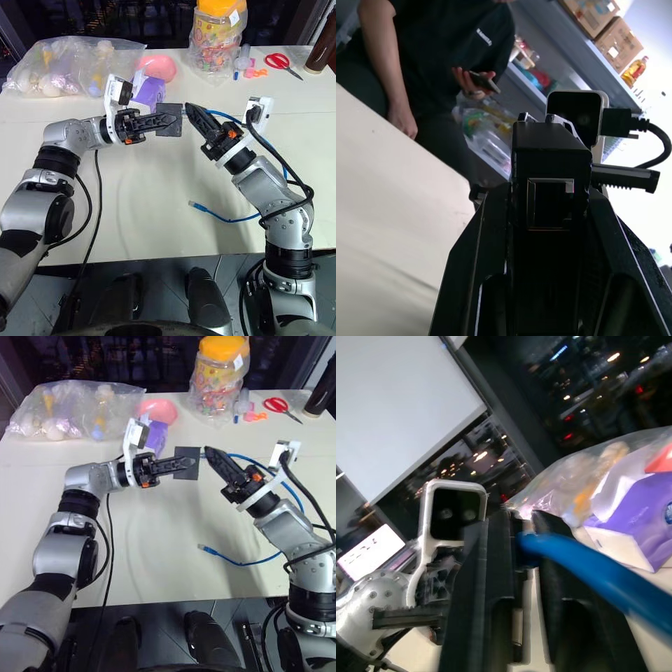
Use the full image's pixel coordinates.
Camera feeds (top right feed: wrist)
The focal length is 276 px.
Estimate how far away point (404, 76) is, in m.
0.925
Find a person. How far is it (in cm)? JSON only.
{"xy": [429, 63], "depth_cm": 92.5}
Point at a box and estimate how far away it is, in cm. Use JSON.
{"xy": [617, 43], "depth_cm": 142.9}
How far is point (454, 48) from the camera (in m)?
0.938
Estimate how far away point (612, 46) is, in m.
1.427
